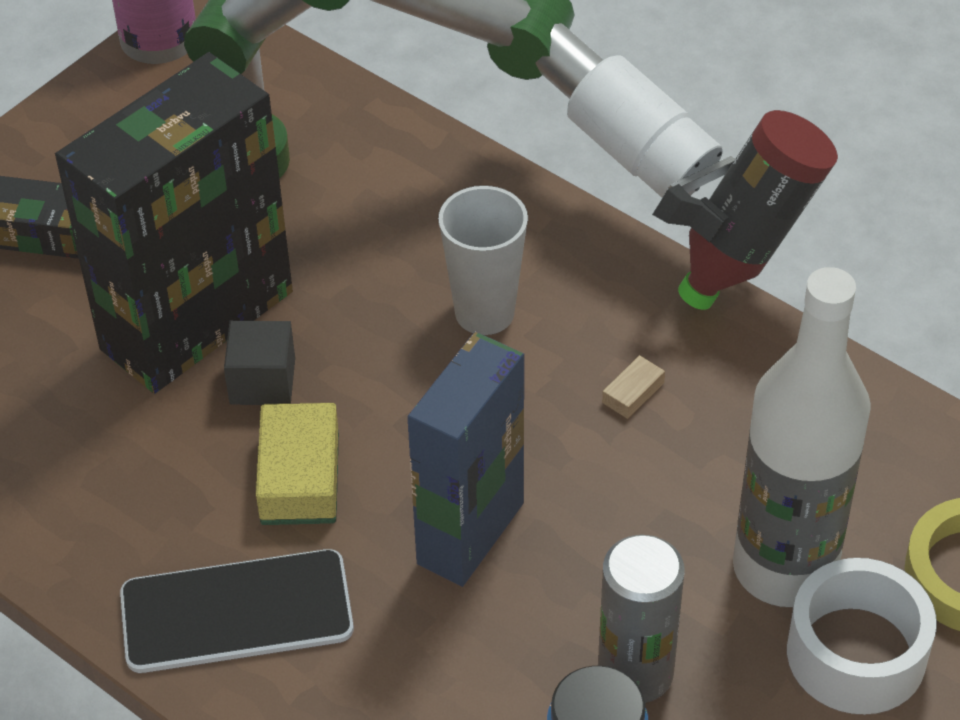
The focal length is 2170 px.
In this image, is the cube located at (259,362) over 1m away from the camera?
yes
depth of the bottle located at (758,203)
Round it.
1.6m
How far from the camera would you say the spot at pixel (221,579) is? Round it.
1.6m
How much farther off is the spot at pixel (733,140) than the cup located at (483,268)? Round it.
1.5m
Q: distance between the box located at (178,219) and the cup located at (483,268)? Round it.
0.2m
